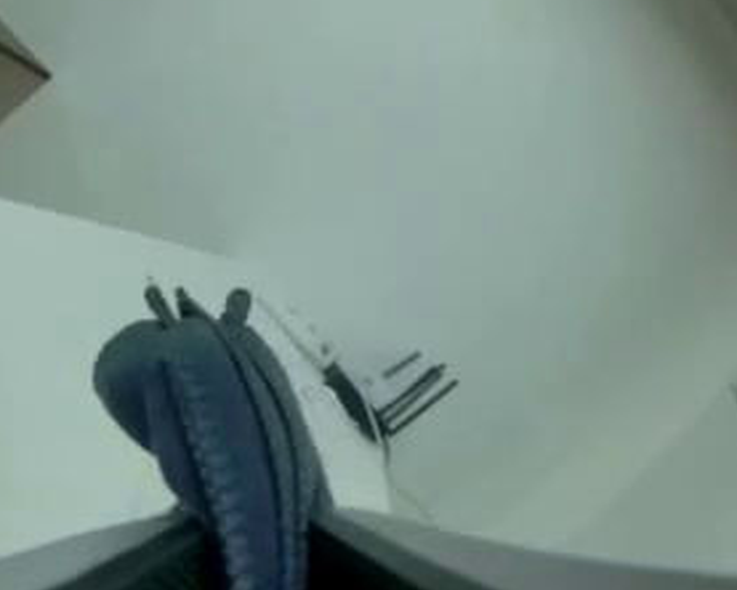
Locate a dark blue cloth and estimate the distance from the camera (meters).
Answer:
[222, 434], 0.087 meters

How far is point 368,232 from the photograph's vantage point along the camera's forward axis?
1.051 metres

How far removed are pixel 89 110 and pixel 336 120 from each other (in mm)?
765

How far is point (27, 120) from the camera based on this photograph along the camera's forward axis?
950 millimetres

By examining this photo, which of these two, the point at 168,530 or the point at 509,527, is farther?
the point at 509,527

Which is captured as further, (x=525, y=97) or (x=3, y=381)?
(x=525, y=97)

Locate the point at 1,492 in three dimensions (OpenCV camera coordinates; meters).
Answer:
(-0.159, 0.092, 0.118)

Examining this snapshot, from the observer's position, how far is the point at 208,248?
1.018 meters

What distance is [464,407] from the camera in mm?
1070

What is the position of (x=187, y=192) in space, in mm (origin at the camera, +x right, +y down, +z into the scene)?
(-483, -292, 1008)

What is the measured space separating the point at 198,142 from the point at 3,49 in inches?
27.71

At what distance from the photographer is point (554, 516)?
1.046m

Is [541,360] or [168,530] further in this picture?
[541,360]

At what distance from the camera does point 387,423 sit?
868 millimetres

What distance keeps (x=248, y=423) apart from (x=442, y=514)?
1.151 m

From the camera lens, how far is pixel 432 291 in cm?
106.6

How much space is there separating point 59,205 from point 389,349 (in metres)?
1.078

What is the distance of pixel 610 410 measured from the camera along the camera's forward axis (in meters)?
1.085
